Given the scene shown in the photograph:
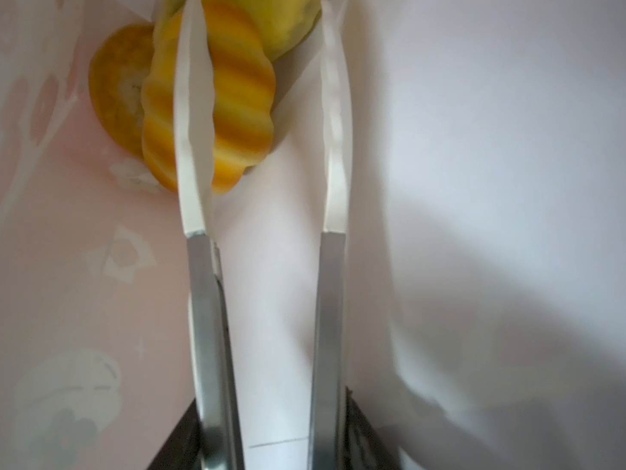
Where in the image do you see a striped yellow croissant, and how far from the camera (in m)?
[241,94], 0.129 m

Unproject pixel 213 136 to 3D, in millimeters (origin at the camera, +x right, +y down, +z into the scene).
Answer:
(-41, -37, 113)

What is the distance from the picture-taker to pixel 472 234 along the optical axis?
79 mm

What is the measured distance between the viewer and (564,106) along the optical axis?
0.070 meters

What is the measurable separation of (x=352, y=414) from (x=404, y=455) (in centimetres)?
2.3

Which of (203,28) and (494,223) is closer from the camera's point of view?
(494,223)

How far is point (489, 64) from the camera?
8.0cm

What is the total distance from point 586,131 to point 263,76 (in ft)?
0.378

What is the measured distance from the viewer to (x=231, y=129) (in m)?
0.128

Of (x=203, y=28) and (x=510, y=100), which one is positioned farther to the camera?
(x=203, y=28)

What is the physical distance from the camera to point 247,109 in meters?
0.132

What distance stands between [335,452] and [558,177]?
0.080 m

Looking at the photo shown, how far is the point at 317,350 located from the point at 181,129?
0.085m

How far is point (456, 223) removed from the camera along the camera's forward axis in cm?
8.1

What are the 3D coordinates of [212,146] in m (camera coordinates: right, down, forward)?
(-0.040, -0.032, 0.110)

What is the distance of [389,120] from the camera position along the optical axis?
0.318 ft

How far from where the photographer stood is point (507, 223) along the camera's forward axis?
7.4 cm

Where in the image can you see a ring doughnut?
[114, 103]
